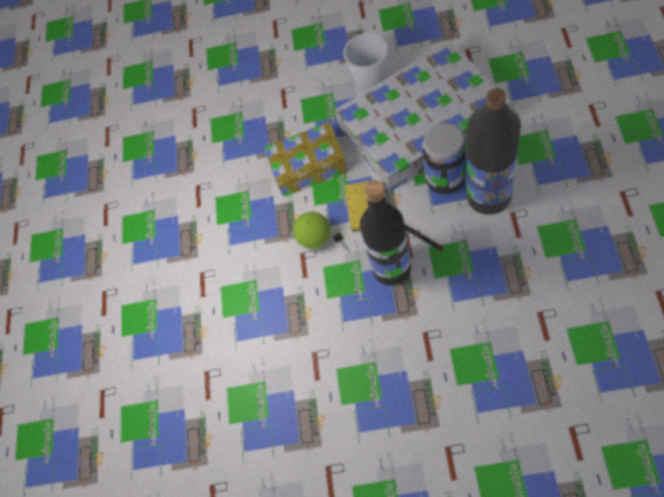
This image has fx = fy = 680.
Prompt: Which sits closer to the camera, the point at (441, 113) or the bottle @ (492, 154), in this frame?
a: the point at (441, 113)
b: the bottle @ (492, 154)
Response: b

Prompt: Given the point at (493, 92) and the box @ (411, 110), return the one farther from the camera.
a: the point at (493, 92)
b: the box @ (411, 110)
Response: b

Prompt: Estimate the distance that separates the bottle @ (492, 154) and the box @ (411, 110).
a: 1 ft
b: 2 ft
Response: a

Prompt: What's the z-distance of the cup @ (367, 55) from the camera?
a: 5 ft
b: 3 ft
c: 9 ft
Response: a

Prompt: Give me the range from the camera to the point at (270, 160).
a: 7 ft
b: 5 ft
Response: b

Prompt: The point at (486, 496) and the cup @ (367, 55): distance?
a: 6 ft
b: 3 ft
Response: b

